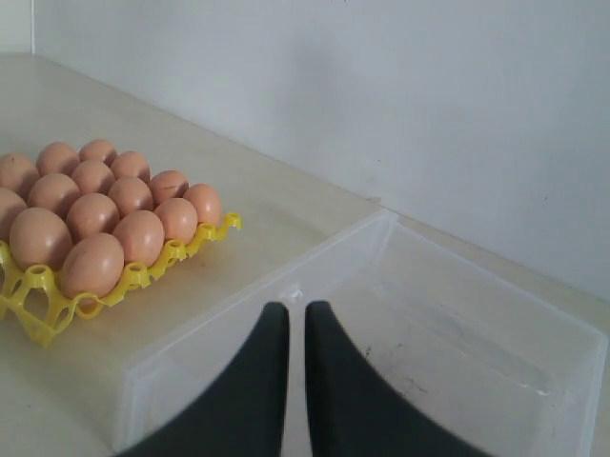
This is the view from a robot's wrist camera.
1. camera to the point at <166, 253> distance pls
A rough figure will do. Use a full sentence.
From the lens, the point at <166, 253> is about 16 inches away.
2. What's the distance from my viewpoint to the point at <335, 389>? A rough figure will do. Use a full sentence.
Seen from the camera, the point at <335, 389> lies at a depth of 3 inches.
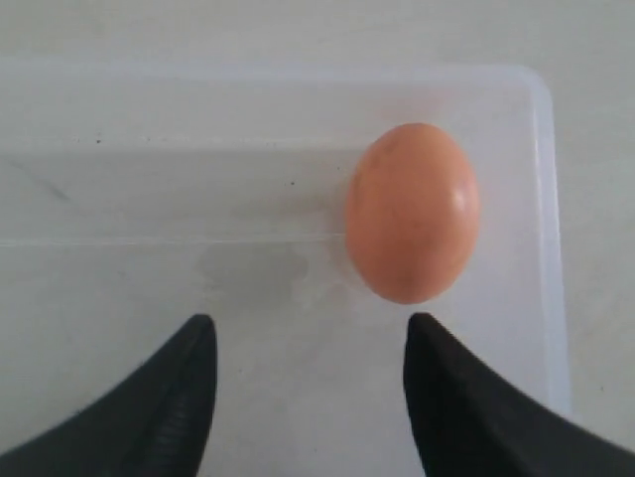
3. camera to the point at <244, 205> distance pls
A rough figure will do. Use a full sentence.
From the lens, the point at <244, 205> is about 7 inches away.
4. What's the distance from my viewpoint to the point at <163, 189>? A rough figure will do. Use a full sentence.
Seen from the camera, the point at <163, 189> lies at a depth of 7 inches.
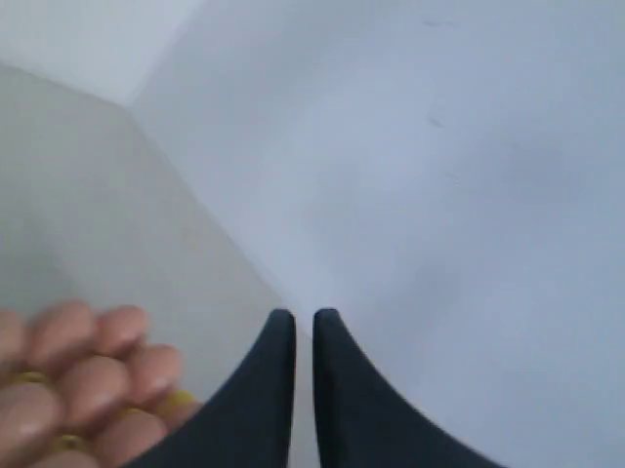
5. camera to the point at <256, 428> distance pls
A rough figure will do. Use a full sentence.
From the lens, the point at <256, 428> is about 3 inches away.
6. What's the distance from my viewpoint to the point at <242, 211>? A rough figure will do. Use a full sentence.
Seen from the camera, the point at <242, 211> lies at a depth of 27 inches.
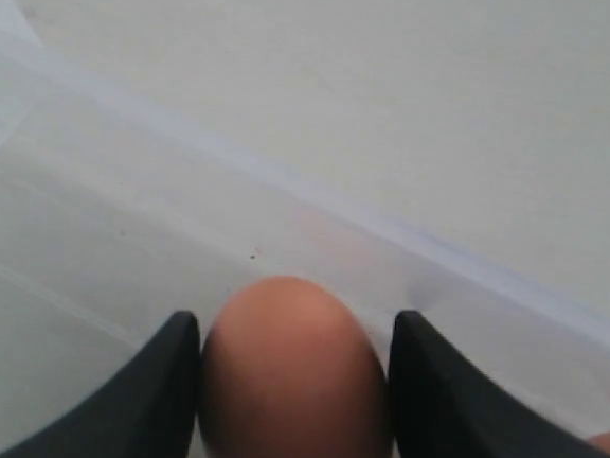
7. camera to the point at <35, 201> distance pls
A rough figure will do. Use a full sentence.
From the lens, the point at <35, 201> is about 7 inches away.
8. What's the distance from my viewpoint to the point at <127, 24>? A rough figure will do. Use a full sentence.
Seen from the camera, the point at <127, 24> lies at a depth of 7 inches.
